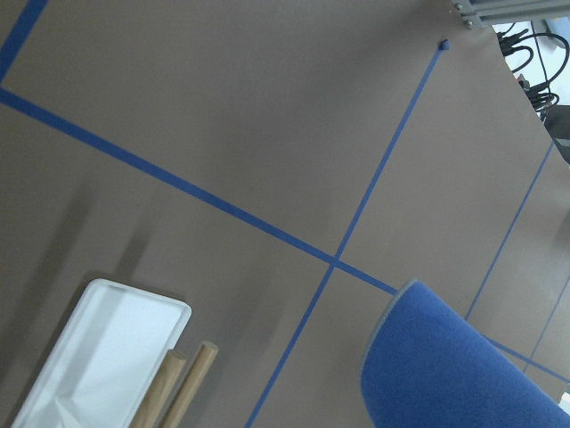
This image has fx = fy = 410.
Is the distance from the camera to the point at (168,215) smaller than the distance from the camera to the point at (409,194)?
Yes.
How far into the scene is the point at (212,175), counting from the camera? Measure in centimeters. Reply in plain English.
Roughly 40.9 cm.
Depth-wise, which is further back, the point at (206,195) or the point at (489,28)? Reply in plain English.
Farther: the point at (489,28)
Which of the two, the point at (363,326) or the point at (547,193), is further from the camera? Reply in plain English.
Farther: the point at (547,193)
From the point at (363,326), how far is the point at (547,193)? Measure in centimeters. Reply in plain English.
roughly 52.4 cm
